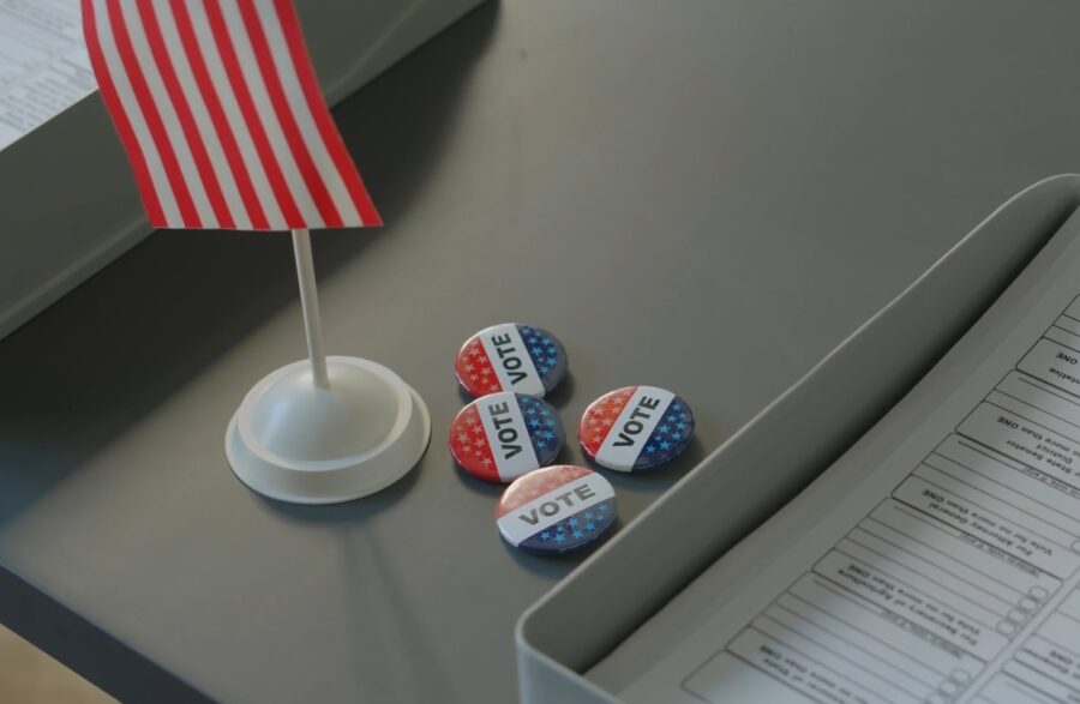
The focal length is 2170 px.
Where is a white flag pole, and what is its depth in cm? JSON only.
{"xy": [310, 307], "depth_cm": 69.2}
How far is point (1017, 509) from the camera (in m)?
0.664
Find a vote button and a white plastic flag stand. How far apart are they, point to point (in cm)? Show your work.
Vote button: at (505, 435), depth: about 72.8 cm
White plastic flag stand: at (327, 419), depth: about 71.4 cm
Gap across the image: about 5.9 cm
Depth gap = 72.8 - 71.4 = 1.4 cm
Distance = sqrt(gap across the image^2 + depth gap^2) = sqrt(5.9^2 + 1.4^2) = 6.1 cm
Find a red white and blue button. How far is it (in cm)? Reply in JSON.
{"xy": [556, 509], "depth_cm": 70.2}
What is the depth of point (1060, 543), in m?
0.655
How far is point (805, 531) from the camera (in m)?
0.660
